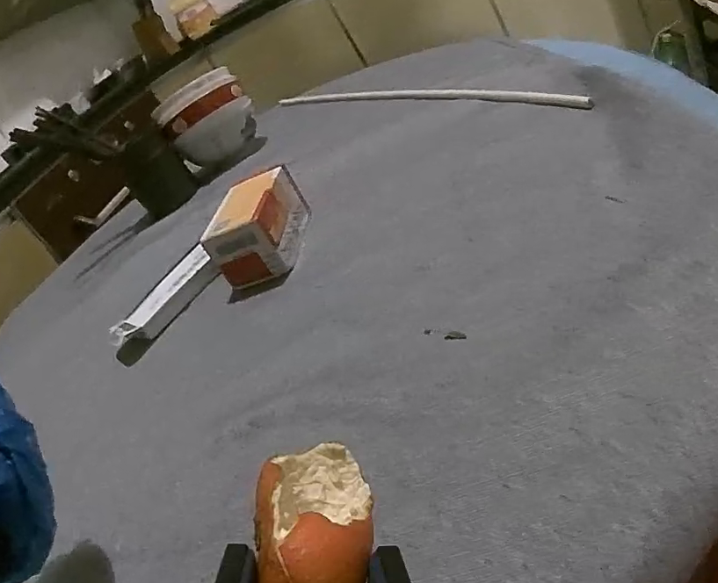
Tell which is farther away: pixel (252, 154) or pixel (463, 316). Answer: Pixel (252, 154).
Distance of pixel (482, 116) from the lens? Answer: 43.0 centimeters.
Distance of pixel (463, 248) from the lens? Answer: 29.0 centimeters.
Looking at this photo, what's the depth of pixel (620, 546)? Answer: 13.4 centimeters.
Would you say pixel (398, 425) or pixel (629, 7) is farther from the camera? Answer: Pixel (629, 7).
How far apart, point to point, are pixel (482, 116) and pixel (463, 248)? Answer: 19.3 centimeters.
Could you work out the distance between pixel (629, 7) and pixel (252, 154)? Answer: 128.0 centimeters.
